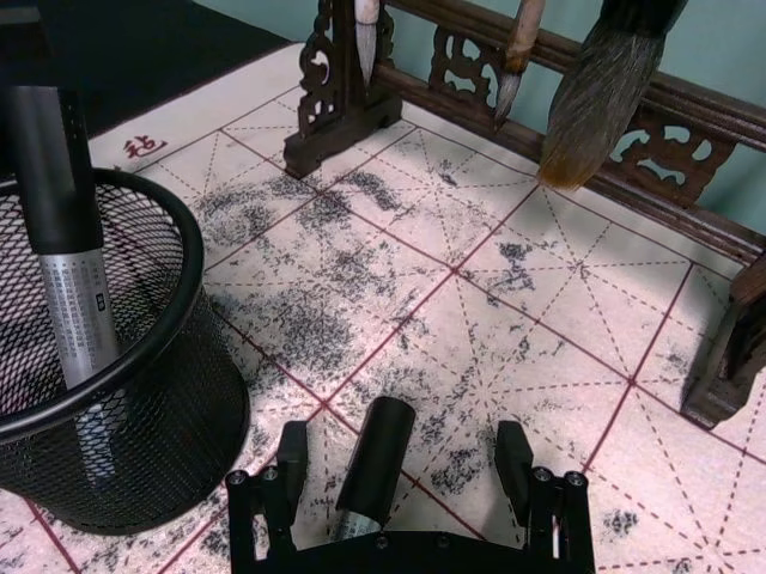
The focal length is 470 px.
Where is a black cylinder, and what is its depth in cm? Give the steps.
Location: (368, 489)
Opposite edges: (360, 515), (398, 399)
Size in the image = √((398 − 360)² + (515 − 399)²) = 122 px
True size ≈ 4.5 cm
Distance from the camera = focal length × true size / size in the image = 470 × 4.5 / 122 = 17.3 cm
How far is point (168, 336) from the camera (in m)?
0.111
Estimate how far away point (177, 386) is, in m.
0.133
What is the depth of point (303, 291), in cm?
24.0
